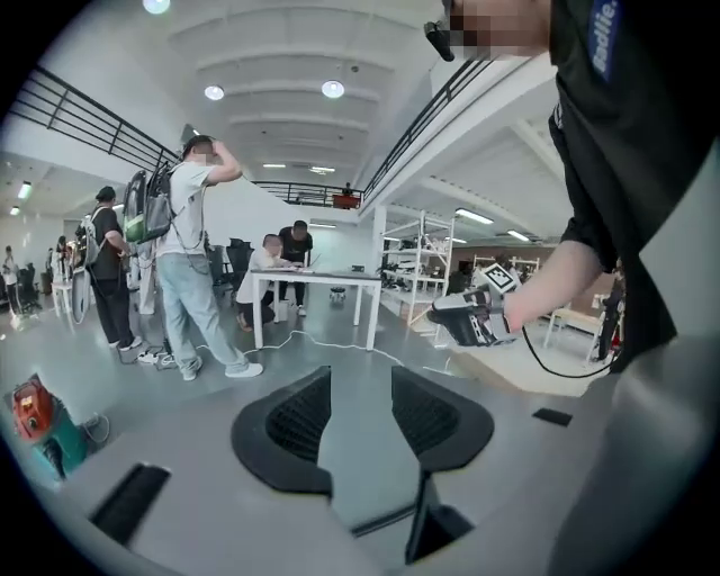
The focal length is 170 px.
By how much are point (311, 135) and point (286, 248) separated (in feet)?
20.894

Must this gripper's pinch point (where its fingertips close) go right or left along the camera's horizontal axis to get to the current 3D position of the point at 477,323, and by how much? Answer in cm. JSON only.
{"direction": "right", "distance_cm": 22.9}

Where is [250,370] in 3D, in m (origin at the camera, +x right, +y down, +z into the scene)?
(-0.847, 0.666, 1.093)

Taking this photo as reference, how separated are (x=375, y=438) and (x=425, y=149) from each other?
10.445 ft

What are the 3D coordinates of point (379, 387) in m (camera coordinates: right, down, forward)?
(0.145, 0.780, 1.163)

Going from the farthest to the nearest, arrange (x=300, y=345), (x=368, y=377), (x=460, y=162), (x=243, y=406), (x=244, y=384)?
(x=460, y=162) > (x=300, y=345) > (x=368, y=377) > (x=244, y=384) > (x=243, y=406)

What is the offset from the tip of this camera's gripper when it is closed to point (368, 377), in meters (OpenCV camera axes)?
(0.057, 0.700, 1.161)

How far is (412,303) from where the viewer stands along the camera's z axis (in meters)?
2.468

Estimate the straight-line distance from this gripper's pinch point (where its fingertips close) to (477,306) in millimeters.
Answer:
292

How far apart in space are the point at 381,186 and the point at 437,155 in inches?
81.64

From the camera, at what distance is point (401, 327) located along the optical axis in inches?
94.80

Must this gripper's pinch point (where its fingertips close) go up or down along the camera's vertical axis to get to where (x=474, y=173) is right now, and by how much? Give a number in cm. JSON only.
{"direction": "up", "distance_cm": 202.2}

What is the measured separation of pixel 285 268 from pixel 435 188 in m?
3.102

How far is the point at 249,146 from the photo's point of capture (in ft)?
18.208

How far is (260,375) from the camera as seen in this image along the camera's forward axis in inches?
43.85

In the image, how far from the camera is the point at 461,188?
9.848 ft

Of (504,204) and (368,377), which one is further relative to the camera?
(504,204)

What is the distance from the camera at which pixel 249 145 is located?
545.4cm

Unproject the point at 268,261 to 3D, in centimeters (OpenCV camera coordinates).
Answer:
(-93.1, -23.1, 158.9)

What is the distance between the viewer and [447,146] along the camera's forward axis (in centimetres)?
156.9

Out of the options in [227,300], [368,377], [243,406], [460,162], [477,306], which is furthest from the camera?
[227,300]

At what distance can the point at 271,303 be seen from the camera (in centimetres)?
214.2

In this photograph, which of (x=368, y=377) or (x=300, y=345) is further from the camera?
(x=300, y=345)

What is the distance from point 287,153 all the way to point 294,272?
8324 millimetres

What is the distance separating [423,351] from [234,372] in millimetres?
1793

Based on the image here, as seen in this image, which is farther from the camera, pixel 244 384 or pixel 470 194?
pixel 470 194

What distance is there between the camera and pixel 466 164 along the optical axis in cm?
219.7
